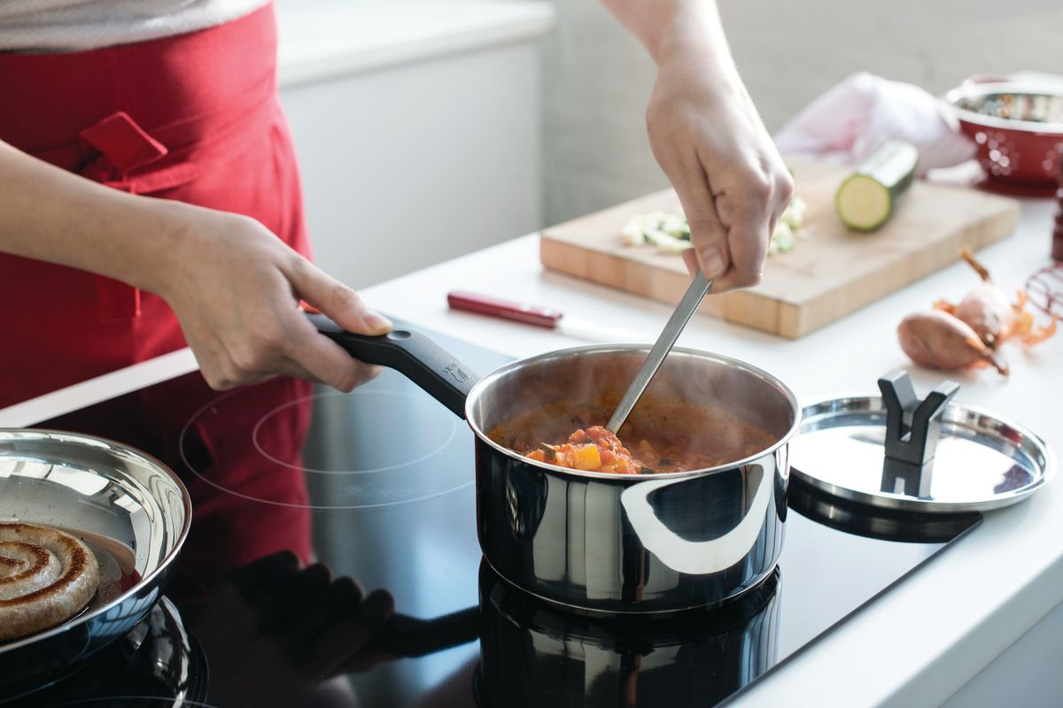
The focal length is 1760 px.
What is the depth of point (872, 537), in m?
0.98
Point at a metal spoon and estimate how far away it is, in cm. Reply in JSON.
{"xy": [661, 350], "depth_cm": 97.1}
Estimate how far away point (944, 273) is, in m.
1.44
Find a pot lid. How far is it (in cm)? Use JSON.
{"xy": [918, 451], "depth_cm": 103.0}
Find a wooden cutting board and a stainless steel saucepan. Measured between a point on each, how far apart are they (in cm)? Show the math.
Wooden cutting board: pixel (813, 259), depth ≈ 138.5 cm
Stainless steel saucepan: pixel (615, 510), depth ≈ 85.6 cm
Difference across the image ≈ 23.6 cm
Depth difference = 138.5 - 85.6 = 52.9 cm
Distance = √(difference across the image² + depth difference²) = √(23.6² + 52.9²) = 57.9 cm
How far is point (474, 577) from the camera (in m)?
0.94
